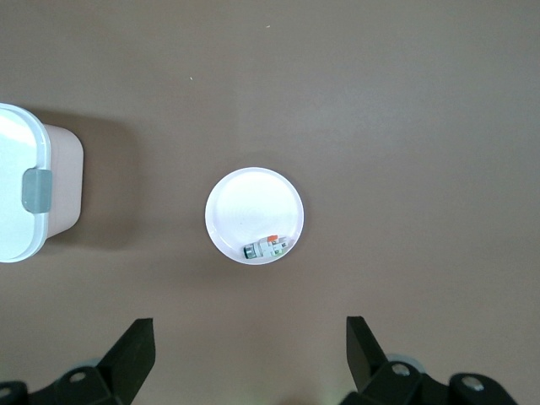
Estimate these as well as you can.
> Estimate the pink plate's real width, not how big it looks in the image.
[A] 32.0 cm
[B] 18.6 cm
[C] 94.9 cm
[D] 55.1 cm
[B] 18.6 cm
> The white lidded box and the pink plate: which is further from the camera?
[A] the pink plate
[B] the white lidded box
[A] the pink plate
